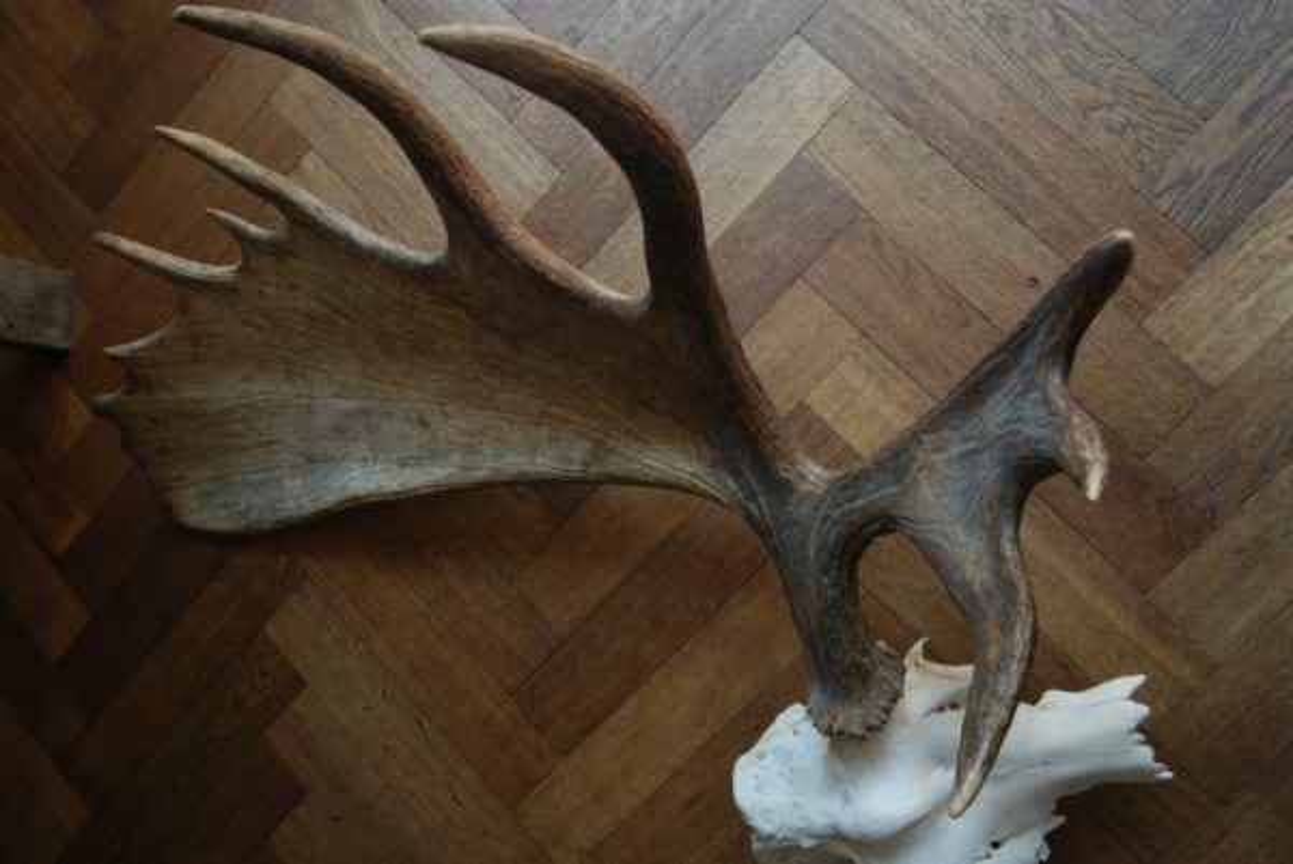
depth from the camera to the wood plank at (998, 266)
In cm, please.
110.8 cm or so.

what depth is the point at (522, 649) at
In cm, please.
Depth: 119.8 cm.

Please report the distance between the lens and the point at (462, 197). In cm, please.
97.1 cm.

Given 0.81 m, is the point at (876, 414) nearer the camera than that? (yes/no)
No.

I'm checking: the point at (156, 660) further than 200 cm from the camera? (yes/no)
No.

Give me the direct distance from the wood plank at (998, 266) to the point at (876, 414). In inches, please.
Approximately 5.0 in.

